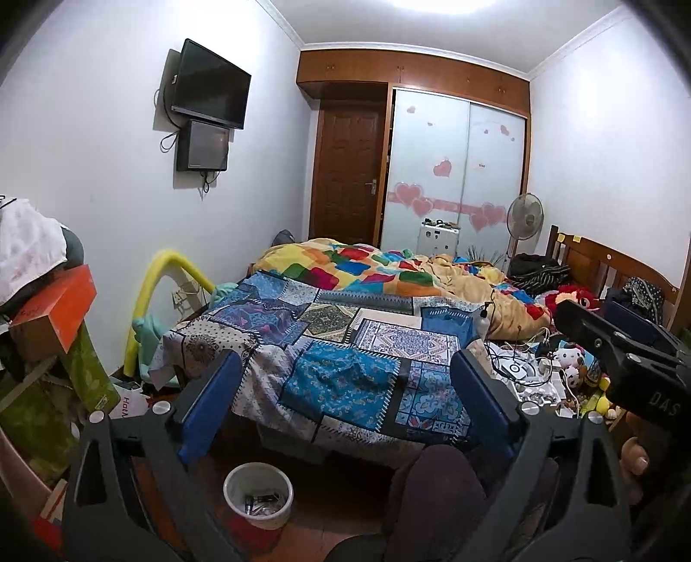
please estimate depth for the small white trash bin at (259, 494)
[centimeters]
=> ~58.9 cm
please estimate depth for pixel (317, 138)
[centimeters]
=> ~301.6 cm
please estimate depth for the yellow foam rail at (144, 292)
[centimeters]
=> ~103.0 cm
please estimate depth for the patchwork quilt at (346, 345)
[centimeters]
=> ~71.5 cm
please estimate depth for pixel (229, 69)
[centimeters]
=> ~113.7 cm
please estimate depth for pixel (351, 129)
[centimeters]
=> ~291.3 cm
